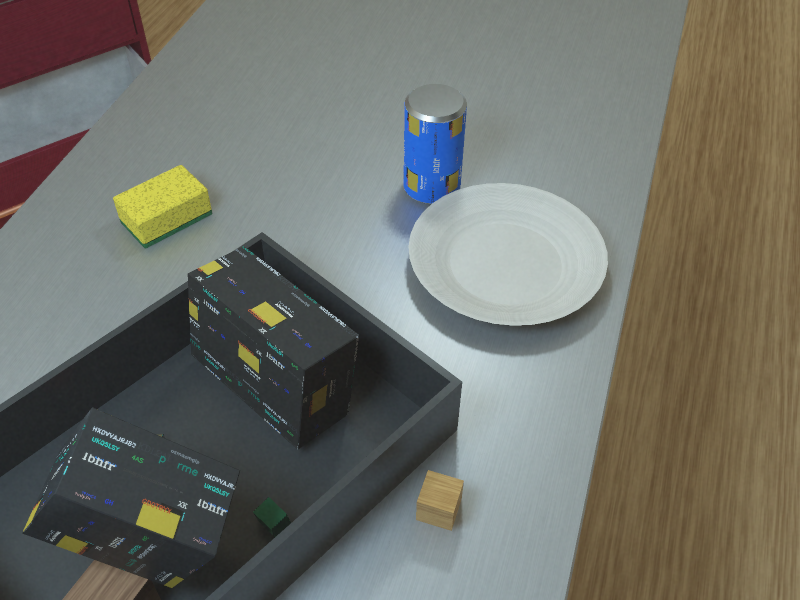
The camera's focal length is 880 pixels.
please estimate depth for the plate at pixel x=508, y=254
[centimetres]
94.1 centimeters
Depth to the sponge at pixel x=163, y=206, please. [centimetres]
93.6 centimeters
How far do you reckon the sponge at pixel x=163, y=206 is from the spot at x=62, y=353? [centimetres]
18.9 centimeters
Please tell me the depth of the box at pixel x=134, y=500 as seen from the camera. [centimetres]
59.1 centimeters
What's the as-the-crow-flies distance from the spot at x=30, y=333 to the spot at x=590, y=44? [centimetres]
81.7 centimeters
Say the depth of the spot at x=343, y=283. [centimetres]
91.7 centimeters
